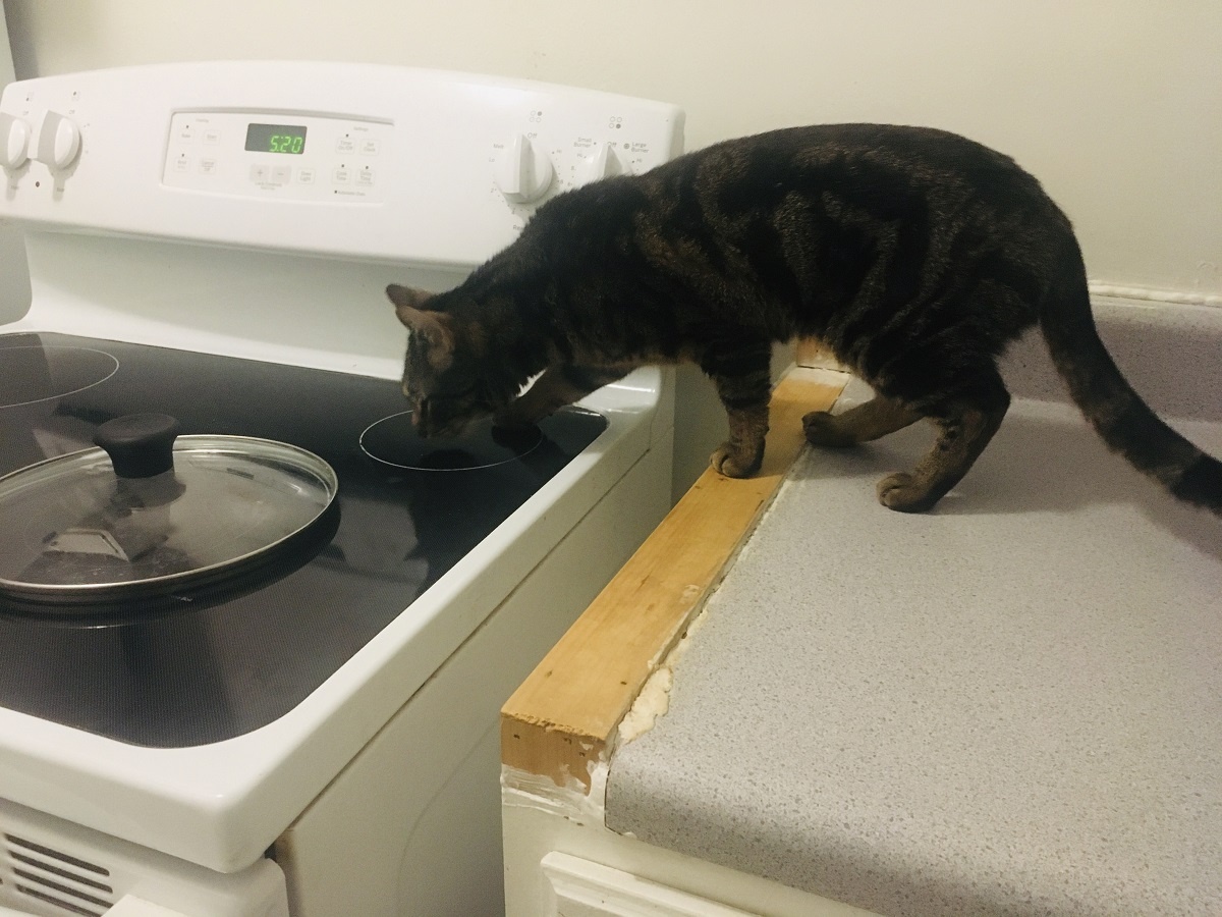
- Is the stove control panel at pixel (279, 155) farther from the camera than the unfinished wood trim, or is it the other way around?
- The stove control panel
- If I'm looking through this camera, how far away is point (691, 191)?
- 1.045 m
- Measure the straight-line distance from the unfinished wood trim at pixel (648, 604) to the stove control panel at pixel (279, 155).
- 0.692 m
- At what distance from the camera does point (908, 774) appear?
- 0.679 m
